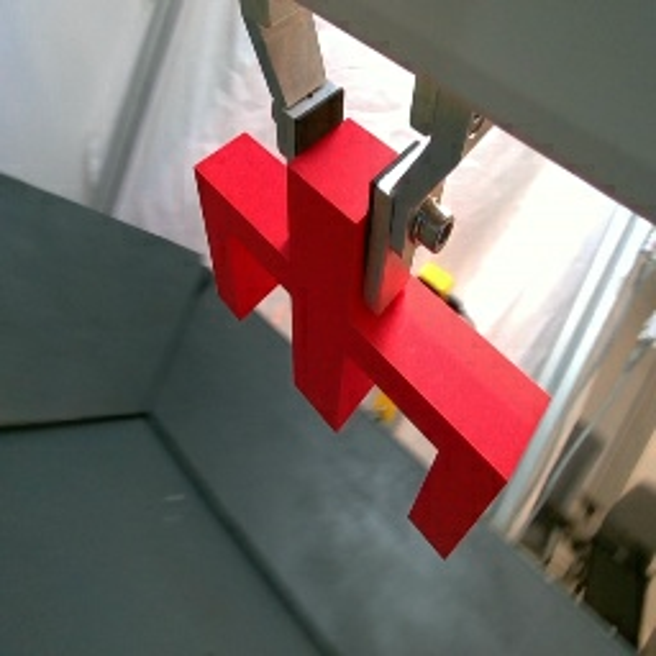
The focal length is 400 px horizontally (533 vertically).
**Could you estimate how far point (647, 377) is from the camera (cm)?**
246.4 cm

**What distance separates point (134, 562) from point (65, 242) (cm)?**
29.6 cm

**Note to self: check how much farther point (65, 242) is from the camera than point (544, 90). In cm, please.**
41.8 cm

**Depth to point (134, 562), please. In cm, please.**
37.1 cm

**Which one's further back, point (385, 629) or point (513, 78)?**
point (385, 629)

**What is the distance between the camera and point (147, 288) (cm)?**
57.9 cm

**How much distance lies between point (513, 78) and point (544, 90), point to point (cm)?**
0.5 cm

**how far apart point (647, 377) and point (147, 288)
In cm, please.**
296.7 cm

